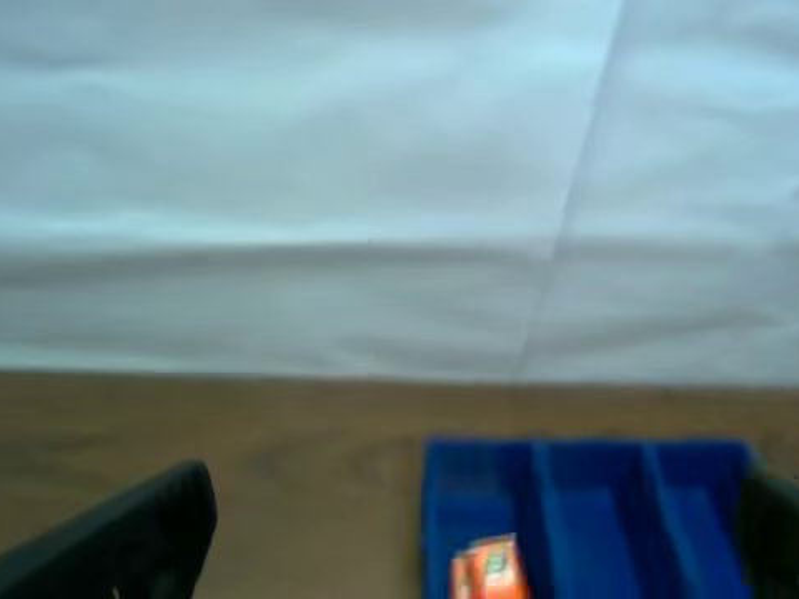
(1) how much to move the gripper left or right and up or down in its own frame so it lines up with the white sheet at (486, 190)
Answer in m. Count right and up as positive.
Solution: -0.004, -0.039
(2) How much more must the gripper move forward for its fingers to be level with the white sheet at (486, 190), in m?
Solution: 0.351
